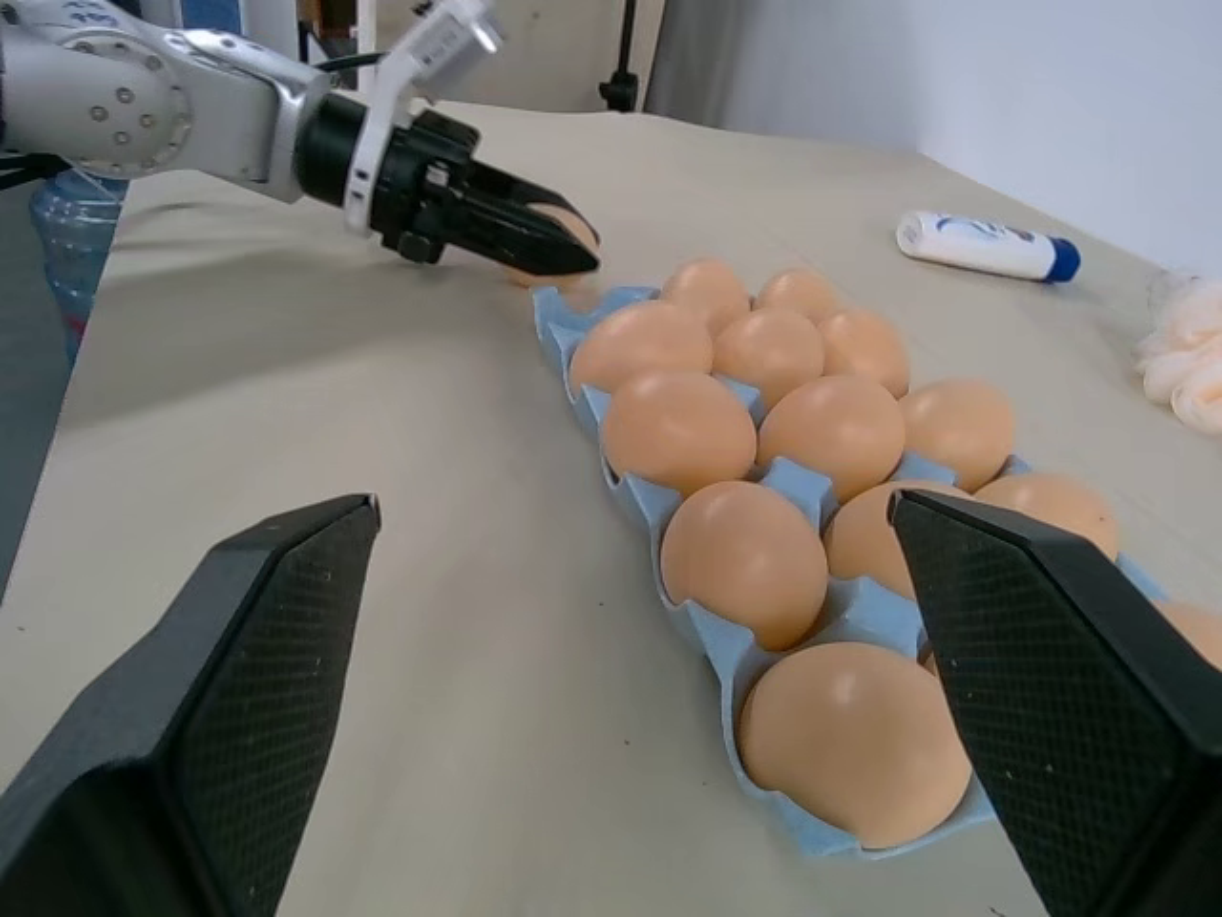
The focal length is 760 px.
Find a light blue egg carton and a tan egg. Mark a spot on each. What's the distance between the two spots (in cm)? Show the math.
Light blue egg carton: pixel (863, 612), depth ~ 18.8 cm
Tan egg: pixel (846, 726), depth ~ 15.4 cm
Gap across the image ~ 2.2 cm
Depth gap = 18.8 - 15.4 = 3.4 cm
Distance = sqrt(gap across the image**2 + depth gap**2) = sqrt(2.2**2 + 3.4**2) = 4.0 cm
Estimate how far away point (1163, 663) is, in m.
0.061
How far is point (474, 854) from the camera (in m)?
0.151
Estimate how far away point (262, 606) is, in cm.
6.9
